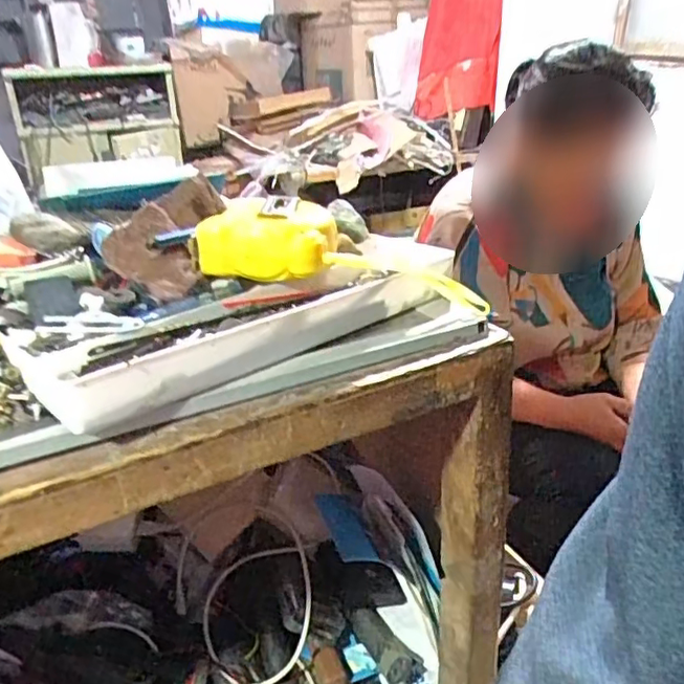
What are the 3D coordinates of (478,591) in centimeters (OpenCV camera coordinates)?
(10.0, 18.3, 45.8)

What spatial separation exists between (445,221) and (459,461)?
0.652 meters

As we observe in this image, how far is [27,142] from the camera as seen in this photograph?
7.882 ft

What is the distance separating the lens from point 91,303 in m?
0.362

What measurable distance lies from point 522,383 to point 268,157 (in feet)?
5.075

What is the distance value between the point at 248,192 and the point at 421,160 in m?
0.652

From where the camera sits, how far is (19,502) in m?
0.278

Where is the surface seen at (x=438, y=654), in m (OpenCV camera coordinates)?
(0.084, 0.274, 0.548)

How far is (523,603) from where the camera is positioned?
82.5 cm

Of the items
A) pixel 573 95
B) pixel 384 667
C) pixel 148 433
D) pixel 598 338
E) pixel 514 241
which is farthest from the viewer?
pixel 514 241

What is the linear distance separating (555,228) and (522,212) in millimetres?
111

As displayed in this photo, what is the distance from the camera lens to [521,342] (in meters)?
1.047

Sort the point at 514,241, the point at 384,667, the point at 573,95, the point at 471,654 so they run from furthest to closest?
the point at 514,241
the point at 573,95
the point at 384,667
the point at 471,654

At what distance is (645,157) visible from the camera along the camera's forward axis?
118.8 centimetres

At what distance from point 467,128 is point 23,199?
7.287 ft

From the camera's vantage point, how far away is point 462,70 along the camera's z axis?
221.7 cm

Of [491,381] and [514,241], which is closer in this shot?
[491,381]

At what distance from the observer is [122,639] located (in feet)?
1.899

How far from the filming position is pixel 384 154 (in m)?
2.112

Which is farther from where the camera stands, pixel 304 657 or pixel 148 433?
pixel 304 657

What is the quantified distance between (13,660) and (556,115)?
98.6cm

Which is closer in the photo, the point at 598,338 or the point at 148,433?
the point at 148,433

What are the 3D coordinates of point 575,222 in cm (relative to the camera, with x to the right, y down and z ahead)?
(46.6, -23.8, 124.4)
